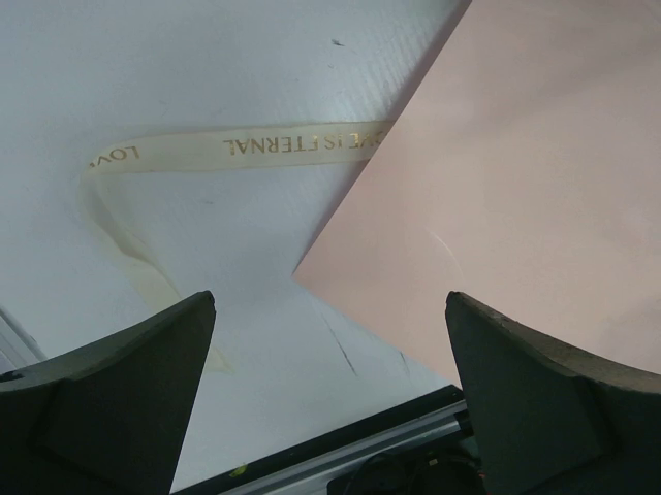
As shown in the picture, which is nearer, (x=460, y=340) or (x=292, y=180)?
(x=460, y=340)

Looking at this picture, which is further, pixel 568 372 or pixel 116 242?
pixel 116 242

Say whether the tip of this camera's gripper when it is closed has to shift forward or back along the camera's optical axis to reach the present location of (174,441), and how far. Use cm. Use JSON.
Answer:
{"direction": "back", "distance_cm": 3.7}

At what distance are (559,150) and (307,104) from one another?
0.543ft

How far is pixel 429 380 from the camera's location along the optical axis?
0.325m

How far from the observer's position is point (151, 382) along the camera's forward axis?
0.098m

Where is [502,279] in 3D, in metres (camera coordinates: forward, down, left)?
(0.292, 0.019, -0.123)

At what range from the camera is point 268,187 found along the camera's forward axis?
0.263m

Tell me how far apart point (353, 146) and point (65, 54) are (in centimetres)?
17.5

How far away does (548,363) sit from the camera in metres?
0.081

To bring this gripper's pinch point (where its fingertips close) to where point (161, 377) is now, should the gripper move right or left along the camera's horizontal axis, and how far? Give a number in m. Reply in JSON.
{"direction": "left", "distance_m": 0.042}

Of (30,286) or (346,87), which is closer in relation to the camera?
(346,87)

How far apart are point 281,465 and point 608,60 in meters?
0.386

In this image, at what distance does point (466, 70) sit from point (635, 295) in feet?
0.709

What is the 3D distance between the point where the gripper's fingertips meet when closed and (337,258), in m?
0.133

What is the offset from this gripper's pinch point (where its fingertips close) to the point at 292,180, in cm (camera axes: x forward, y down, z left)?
(11.3, -6.4, 2.4)

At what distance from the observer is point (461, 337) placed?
13.1 cm

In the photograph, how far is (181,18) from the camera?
22.6cm

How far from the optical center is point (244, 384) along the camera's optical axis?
31.8 centimetres

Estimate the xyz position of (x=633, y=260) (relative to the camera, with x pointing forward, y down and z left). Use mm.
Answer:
(294, 5, -221)

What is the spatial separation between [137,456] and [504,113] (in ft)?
0.847

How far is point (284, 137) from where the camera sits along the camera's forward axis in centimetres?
25.2

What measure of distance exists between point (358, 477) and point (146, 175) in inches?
12.04

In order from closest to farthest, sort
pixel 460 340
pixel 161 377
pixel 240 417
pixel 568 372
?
1. pixel 568 372
2. pixel 161 377
3. pixel 460 340
4. pixel 240 417

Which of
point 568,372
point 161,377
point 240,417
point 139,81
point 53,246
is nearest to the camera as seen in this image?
point 568,372

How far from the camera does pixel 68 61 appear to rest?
0.760ft

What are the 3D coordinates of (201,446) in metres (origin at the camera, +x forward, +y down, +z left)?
(0.339, 0.162, 0.110)
